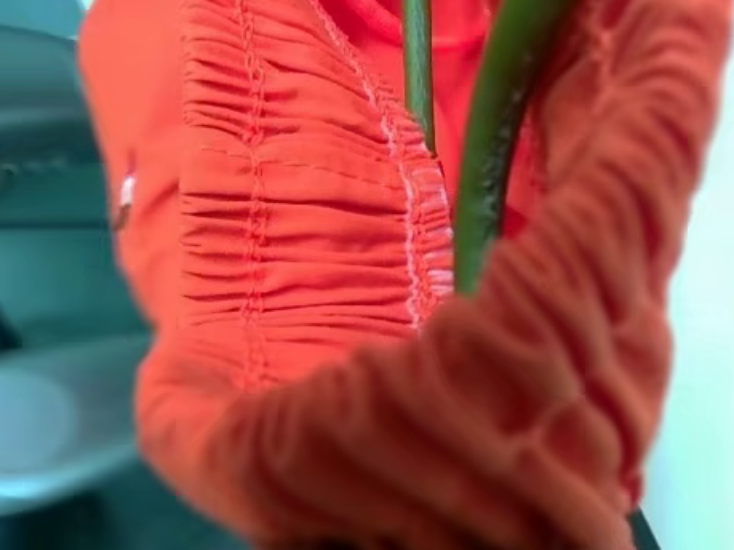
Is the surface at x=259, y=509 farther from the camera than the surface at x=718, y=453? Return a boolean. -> false
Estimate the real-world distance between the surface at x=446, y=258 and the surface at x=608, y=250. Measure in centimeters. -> roughly 4 centimeters
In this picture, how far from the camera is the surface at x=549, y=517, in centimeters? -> roughly 9 centimeters
